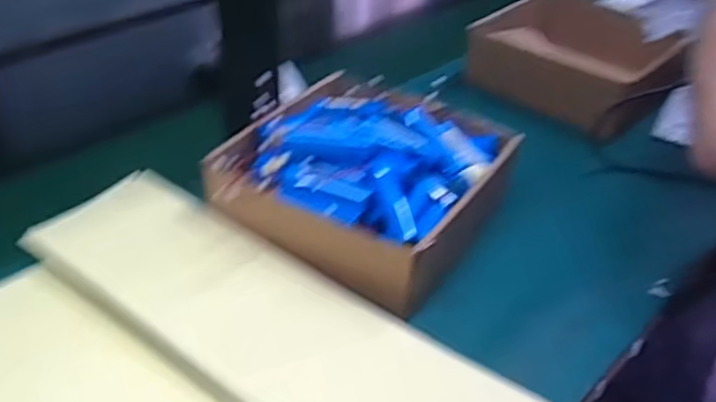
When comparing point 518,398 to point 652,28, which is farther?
point 652,28

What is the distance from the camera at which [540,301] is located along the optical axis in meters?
0.549

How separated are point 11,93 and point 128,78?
0.211m

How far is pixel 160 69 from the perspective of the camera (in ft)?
4.545

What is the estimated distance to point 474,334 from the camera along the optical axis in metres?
0.533

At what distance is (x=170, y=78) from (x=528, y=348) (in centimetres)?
107.5

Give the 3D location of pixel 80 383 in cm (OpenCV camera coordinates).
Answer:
(-18.3, 12.0, 45.4)

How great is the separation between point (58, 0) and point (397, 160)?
100.1 cm

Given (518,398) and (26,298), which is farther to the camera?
(26,298)

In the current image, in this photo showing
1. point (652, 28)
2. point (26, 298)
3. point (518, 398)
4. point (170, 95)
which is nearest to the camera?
point (518, 398)

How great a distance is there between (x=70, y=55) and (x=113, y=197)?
2.765 feet

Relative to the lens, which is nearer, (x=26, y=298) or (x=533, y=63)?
(x=26, y=298)

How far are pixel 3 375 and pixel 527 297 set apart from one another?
15.06 inches

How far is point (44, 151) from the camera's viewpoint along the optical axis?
1.337m

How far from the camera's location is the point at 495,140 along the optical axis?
60.8cm

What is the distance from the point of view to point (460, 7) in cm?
258.9

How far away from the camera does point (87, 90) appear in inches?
52.76

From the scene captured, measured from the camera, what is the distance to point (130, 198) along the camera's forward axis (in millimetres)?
586

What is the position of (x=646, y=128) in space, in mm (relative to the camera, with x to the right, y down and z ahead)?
(312, -79, 745)

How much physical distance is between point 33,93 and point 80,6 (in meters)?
0.187

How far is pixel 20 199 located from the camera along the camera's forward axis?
118.0 cm

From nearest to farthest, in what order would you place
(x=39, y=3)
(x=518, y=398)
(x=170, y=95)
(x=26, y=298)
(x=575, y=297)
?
(x=518, y=398) < (x=26, y=298) < (x=575, y=297) < (x=39, y=3) < (x=170, y=95)

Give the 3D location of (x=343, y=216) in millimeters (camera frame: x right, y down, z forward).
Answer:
(-10, 11, 496)
